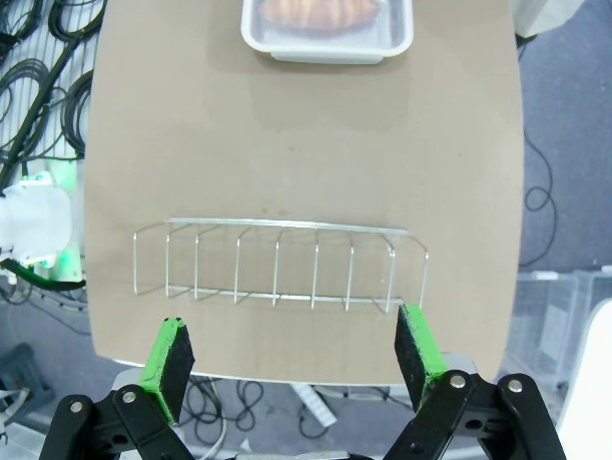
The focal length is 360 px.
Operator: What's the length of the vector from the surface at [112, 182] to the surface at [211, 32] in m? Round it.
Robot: 0.25 m
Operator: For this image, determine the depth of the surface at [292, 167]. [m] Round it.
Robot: 0.44 m
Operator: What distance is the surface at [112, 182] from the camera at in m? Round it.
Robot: 0.45 m
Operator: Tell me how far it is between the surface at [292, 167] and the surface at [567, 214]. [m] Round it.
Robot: 1.44 m
